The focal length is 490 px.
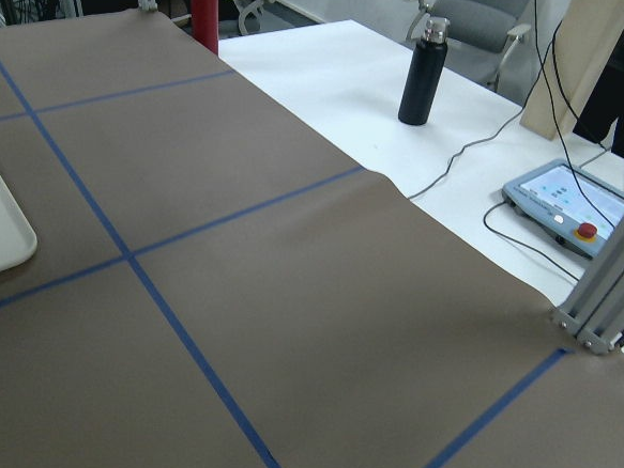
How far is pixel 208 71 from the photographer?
1023 mm

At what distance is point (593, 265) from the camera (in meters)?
0.534

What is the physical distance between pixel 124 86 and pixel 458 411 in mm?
810

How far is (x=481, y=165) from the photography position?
1.059 meters

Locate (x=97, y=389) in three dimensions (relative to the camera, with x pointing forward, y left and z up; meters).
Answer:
(0.471, 0.205, -0.150)

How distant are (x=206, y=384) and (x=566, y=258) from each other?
26.19 inches

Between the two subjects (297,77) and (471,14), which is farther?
(471,14)

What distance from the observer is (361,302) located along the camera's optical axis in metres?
0.592

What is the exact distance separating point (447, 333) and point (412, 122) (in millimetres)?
696

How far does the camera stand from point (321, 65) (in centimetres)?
135.4

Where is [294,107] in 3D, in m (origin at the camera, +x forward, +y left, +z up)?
(1.159, 0.040, 0.296)

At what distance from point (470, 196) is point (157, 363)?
0.692m

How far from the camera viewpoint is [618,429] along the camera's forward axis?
1.644 feet

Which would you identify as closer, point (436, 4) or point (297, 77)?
point (297, 77)

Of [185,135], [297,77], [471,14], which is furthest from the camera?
[471,14]

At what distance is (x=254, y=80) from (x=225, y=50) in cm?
18.9

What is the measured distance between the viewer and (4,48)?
1.002m

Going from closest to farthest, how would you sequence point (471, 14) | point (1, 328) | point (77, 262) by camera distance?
point (1, 328)
point (77, 262)
point (471, 14)

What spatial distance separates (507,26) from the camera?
2.282m

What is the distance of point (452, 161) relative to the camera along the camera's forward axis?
1.057 m

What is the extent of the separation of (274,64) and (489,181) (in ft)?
2.149

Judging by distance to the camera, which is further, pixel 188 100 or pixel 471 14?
pixel 471 14

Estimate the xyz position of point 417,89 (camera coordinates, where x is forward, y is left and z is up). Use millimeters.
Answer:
(1106, -235, 322)
